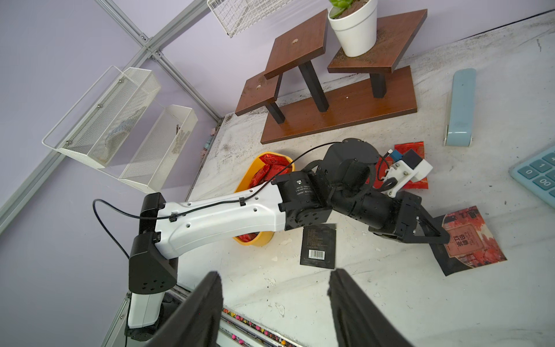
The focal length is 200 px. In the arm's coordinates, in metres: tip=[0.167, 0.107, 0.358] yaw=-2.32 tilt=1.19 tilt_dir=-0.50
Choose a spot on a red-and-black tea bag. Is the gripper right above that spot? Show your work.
Red-and-black tea bag: at (472, 240)
Going straight down, the gripper lands at: (379, 317)
Error right in the picture ≈ 0.164 m
Error up in the picture ≈ 0.088 m
Picture right, in the arm's axes = (cos(yaw), sin(yaw)) = (cos(-2.32), sin(-2.32)) = (-0.681, -0.732)
Picture up, in the arm's axes = (-sin(yaw), cos(yaw)) = (0.732, -0.681)
Move = error right × picture right + error up × picture up = 0.164 × (-0.681, -0.732) + 0.088 × (0.732, -0.681) = (-0.047, -0.180) m
Goal = tip + move = (0.167, 0.107) + (-0.047, -0.180) = (0.120, -0.073) m
Length of the move = √((-0.047)² + (-0.180)²) = 0.186 m
Lined up (within 0.02 m)? 0.186 ≥ 0.02, so no
